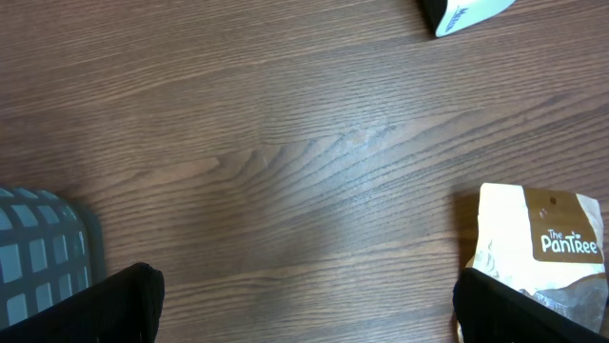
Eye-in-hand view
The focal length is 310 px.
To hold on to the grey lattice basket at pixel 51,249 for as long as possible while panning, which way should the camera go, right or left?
left
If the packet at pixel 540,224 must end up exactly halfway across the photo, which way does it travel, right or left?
left
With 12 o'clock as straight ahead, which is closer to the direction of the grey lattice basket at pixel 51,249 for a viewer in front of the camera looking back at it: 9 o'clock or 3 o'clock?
3 o'clock
